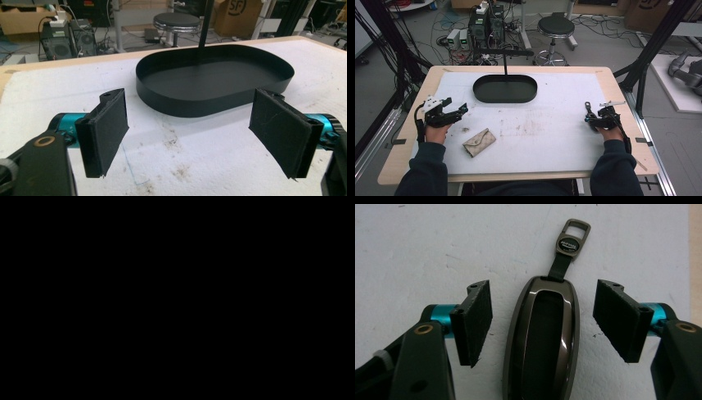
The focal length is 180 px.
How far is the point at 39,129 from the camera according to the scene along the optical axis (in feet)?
0.677

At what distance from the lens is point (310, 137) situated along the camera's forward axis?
0.213 feet

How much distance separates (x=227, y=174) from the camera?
7.10 inches

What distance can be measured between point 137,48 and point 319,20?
348.5 centimetres

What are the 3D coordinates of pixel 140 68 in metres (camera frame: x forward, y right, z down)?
(0.299, -0.056, -0.050)

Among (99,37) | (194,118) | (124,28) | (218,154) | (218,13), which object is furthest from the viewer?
(218,13)

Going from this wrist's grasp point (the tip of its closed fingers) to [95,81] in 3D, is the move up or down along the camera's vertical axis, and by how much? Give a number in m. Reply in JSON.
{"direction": "up", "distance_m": 0.035}

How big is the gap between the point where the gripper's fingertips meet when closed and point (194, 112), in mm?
127

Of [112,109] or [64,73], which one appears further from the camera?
[64,73]

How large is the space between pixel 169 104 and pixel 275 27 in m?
2.350

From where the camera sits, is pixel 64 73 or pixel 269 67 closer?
pixel 64 73

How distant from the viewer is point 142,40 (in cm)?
217.0

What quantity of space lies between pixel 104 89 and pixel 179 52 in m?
0.155

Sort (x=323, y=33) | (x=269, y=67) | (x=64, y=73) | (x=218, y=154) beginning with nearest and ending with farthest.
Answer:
(x=218, y=154)
(x=64, y=73)
(x=269, y=67)
(x=323, y=33)

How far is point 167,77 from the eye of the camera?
31.8 cm

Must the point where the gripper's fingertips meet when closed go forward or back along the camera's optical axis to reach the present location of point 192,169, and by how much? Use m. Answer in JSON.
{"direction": "forward", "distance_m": 0.068}

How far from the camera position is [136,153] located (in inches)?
7.55

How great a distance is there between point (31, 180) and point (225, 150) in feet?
0.619

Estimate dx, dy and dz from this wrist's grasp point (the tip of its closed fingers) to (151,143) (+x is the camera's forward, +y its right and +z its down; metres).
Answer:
(0.090, -0.036, 0.045)

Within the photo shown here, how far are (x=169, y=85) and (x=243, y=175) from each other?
175 millimetres

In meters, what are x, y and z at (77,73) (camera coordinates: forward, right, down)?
(0.307, -0.167, -0.042)

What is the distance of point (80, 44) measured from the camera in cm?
140.7

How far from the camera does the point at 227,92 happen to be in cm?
29.7

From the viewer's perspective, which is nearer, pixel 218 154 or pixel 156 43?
pixel 218 154

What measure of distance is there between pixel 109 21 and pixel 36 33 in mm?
784

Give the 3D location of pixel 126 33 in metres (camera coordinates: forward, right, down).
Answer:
(2.300, -0.613, -0.836)

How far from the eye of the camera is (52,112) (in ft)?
0.751
